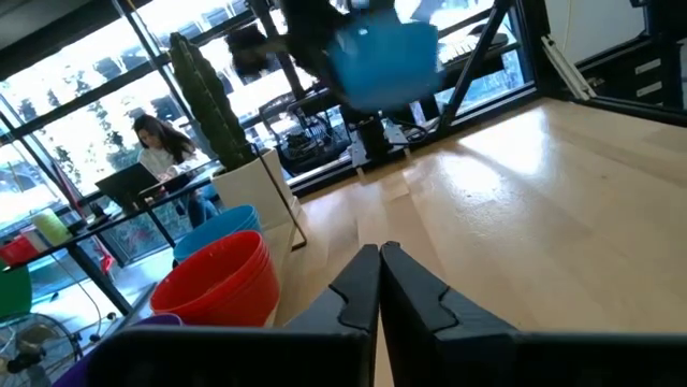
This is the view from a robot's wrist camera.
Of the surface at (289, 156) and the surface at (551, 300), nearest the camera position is the surface at (551, 300).
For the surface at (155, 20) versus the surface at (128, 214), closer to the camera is the surface at (128, 214).
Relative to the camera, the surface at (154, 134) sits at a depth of 9 feet.
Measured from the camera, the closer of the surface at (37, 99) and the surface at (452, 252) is the surface at (452, 252).
